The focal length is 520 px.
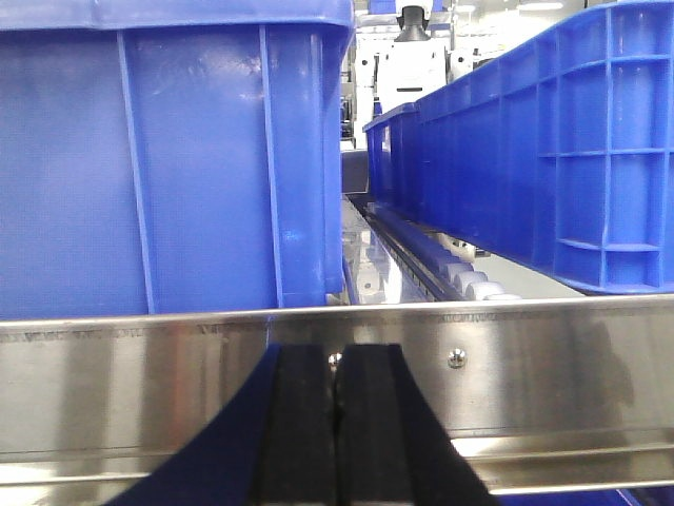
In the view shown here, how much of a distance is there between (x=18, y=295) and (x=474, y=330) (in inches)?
8.90

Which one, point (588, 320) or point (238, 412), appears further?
point (588, 320)

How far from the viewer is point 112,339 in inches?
10.82

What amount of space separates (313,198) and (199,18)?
0.320 feet

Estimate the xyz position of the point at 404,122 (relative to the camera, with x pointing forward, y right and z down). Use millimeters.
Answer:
(730, 112, -149)

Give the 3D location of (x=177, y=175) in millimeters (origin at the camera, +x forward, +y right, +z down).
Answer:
(255, -72, -26)

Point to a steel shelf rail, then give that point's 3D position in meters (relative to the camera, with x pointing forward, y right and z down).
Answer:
(159,381), at (0.271, -0.085, 0.078)

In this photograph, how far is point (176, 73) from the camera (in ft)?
0.81

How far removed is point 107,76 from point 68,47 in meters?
0.02

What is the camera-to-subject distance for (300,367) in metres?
0.10

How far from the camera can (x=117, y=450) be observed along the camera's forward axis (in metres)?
0.26

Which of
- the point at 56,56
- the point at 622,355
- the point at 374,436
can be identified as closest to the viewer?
the point at 374,436

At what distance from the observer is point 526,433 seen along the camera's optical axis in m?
0.27

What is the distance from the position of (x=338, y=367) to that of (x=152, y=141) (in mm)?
185

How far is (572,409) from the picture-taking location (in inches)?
10.54

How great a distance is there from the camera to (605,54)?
0.28 metres

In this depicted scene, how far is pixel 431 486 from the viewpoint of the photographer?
70 mm

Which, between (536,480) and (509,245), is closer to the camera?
(536,480)
